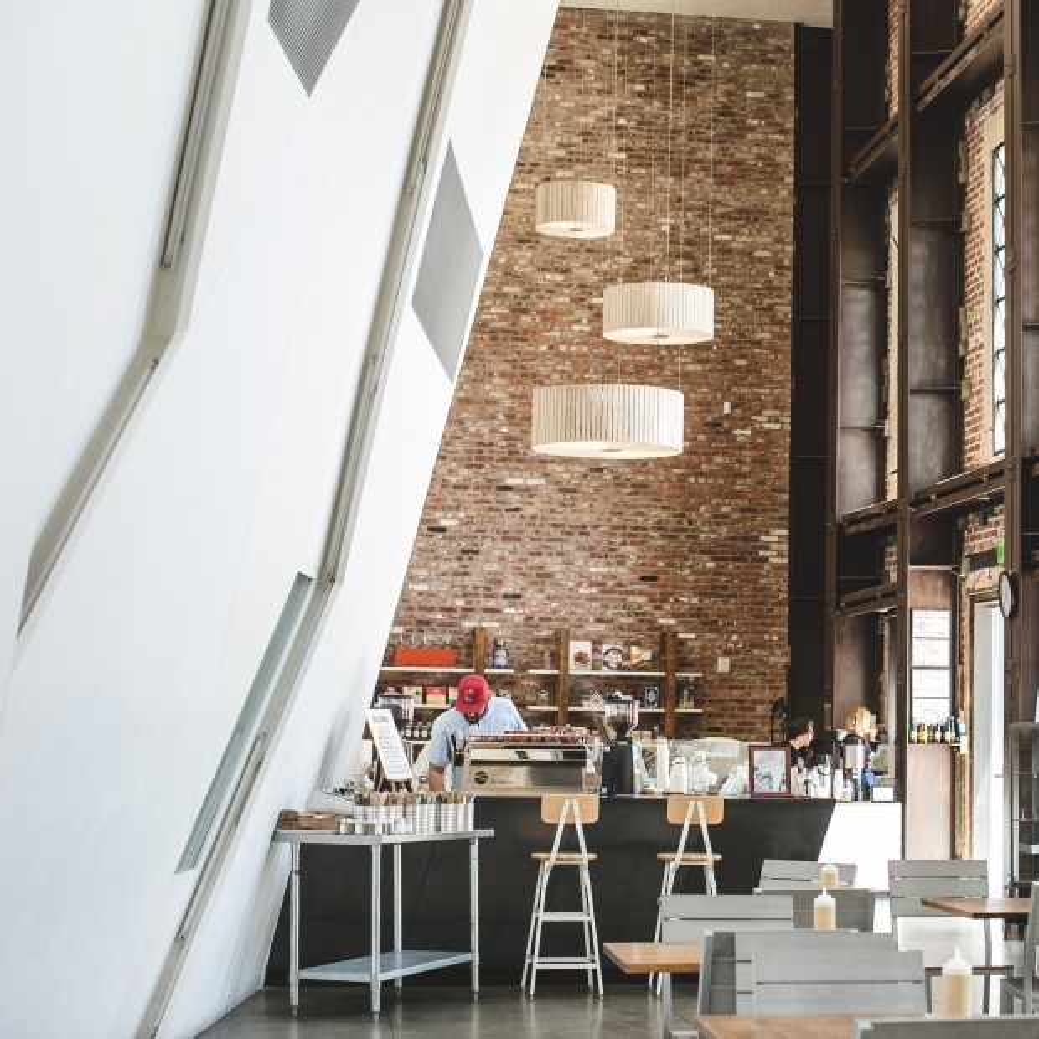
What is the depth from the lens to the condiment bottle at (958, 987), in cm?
399.4
